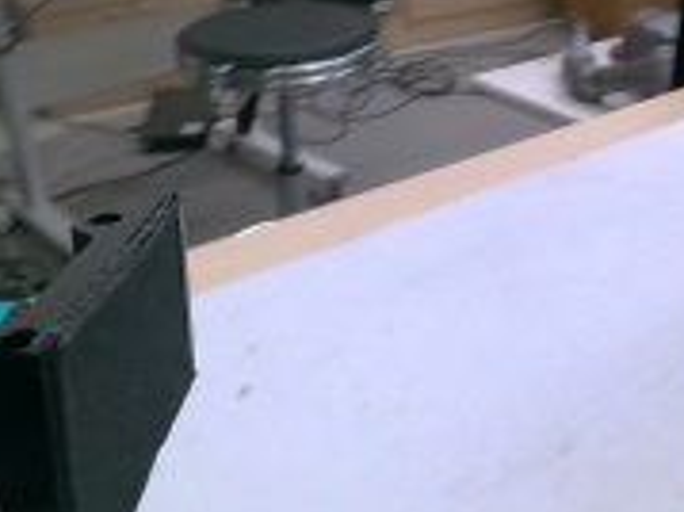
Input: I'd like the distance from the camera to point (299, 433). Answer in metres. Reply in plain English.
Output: Looking through the camera, point (299, 433) is about 0.375 m away.
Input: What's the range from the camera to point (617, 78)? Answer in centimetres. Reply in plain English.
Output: Point (617, 78) has a depth from the camera of 234.7 cm.
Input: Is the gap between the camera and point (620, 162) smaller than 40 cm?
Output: no
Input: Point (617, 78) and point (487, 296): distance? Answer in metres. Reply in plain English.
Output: Point (617, 78) and point (487, 296) are 2.088 m apart.
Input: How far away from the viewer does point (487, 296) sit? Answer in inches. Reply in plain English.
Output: Looking through the camera, point (487, 296) is about 18.2 in away.
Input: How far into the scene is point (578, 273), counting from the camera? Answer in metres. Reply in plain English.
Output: The estimated depth of point (578, 273) from the camera is 0.475 m.
